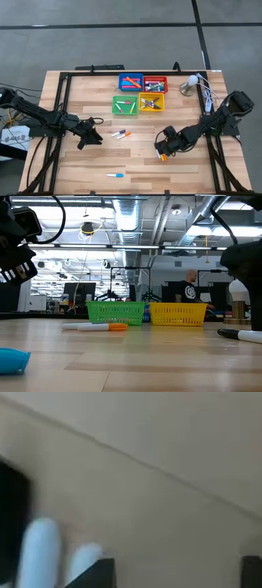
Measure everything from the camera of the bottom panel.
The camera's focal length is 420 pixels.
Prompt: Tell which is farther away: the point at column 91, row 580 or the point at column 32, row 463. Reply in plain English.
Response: Checking the point at column 91, row 580 against the point at column 32, row 463, the farther from the camera turns out to be the point at column 32, row 463.

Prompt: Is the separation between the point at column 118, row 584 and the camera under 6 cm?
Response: No

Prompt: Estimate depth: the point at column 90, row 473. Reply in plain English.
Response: From the lens, the point at column 90, row 473 is about 11.7 cm away.

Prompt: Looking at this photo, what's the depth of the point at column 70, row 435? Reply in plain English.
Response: In this image, the depth of the point at column 70, row 435 is roughly 11.7 cm.

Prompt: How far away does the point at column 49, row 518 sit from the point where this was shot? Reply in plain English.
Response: The estimated depth of the point at column 49, row 518 from the camera is 12.2 cm.

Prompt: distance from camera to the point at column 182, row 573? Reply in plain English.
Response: The range from the camera to the point at column 182, row 573 is 11.4 cm.

